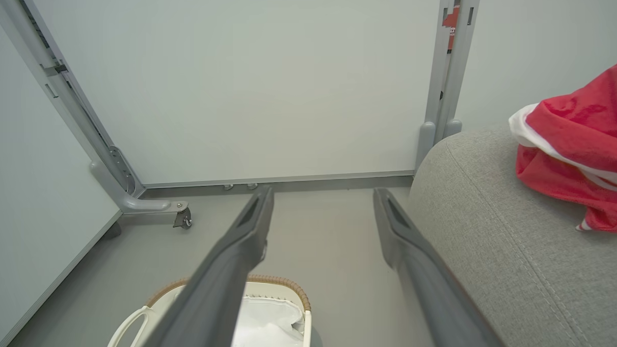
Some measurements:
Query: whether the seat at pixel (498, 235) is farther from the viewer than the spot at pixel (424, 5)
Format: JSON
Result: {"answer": false}
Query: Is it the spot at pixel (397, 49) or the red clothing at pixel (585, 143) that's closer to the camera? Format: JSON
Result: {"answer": "red clothing at pixel (585, 143)"}
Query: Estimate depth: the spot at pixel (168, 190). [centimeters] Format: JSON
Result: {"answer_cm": 103}
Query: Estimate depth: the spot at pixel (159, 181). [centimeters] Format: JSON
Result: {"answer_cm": 95}
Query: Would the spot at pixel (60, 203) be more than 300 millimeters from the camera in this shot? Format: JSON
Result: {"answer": true}
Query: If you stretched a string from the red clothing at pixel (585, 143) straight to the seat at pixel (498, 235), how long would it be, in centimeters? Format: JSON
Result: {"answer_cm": 12}
